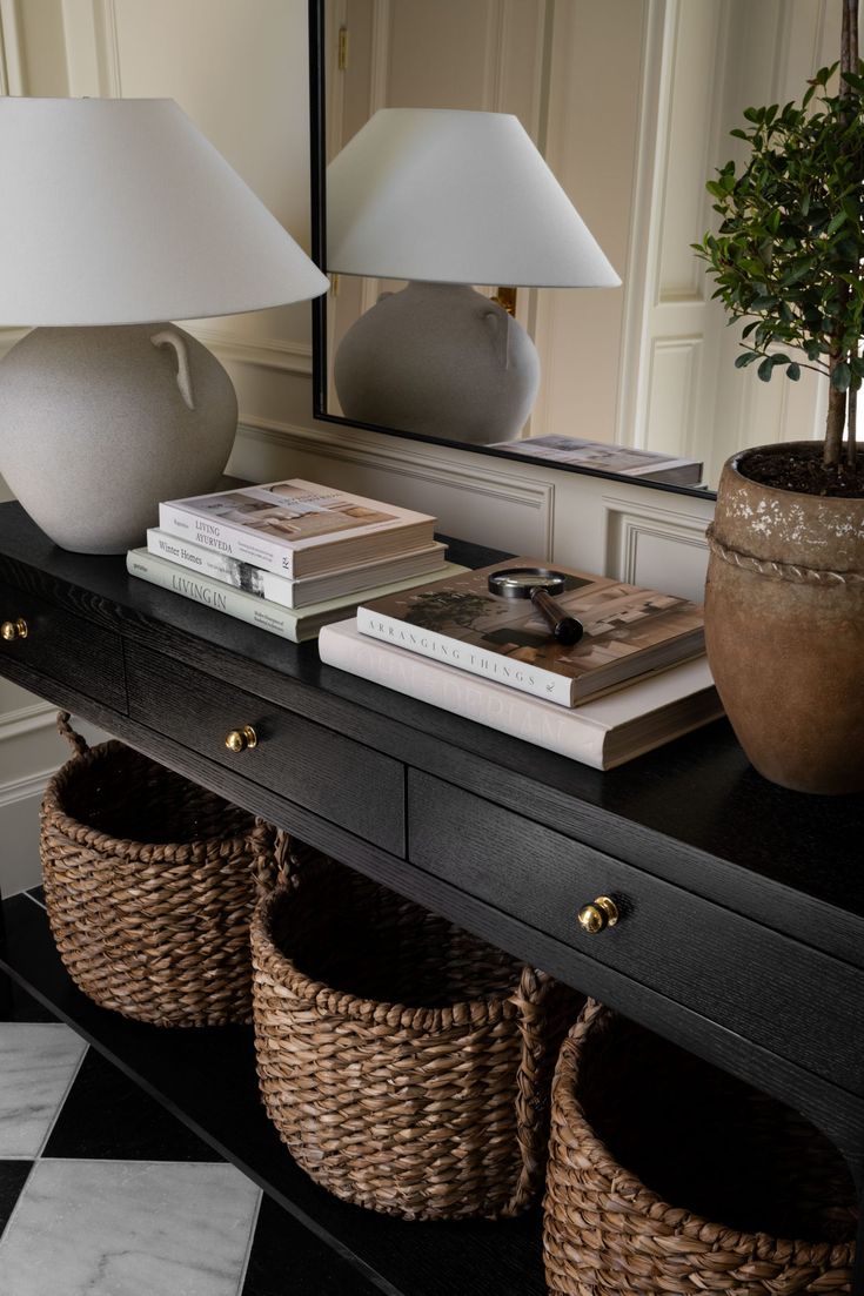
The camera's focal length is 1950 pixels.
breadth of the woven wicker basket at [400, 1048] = 0.31m
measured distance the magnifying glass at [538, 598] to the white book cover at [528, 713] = 0.19m
